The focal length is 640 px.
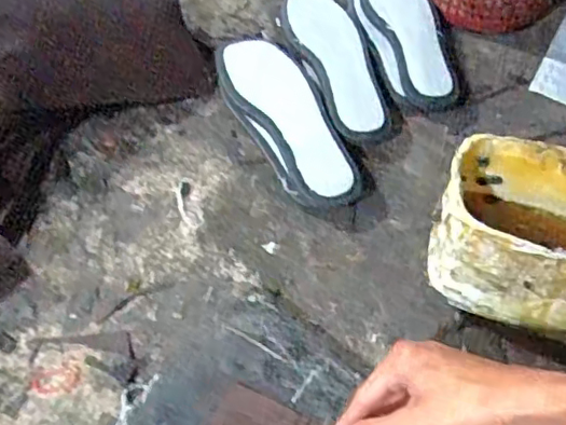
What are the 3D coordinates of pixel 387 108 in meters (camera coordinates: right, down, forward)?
(0.117, -0.116, 0.703)

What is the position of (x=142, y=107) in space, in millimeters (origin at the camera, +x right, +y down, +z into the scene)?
(-153, -115, 697)

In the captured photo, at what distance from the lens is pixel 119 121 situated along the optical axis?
68.9cm

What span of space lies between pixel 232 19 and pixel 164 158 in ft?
0.820

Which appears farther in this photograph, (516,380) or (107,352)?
(107,352)

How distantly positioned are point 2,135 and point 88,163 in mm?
83

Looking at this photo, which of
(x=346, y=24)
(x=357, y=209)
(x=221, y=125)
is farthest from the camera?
(x=346, y=24)

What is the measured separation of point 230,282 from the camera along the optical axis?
0.585 metres

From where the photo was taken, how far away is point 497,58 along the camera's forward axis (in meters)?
0.797

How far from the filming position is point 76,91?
0.676 m

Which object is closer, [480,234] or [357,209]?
[480,234]

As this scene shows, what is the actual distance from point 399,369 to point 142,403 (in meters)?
0.207

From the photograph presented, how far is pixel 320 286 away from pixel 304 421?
12.9 centimetres

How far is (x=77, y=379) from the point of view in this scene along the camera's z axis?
529 mm

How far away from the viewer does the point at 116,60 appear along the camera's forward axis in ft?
2.315

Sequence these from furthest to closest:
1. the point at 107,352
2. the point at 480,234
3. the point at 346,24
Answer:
the point at 346,24
the point at 107,352
the point at 480,234

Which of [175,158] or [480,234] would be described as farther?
[175,158]

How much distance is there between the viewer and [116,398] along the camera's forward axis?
521mm

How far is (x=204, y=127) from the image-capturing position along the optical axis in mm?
692

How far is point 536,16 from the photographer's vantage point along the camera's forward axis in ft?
2.644

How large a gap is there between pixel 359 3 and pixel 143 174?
0.357m

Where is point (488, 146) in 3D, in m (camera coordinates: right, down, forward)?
(0.175, -0.056, 0.536)
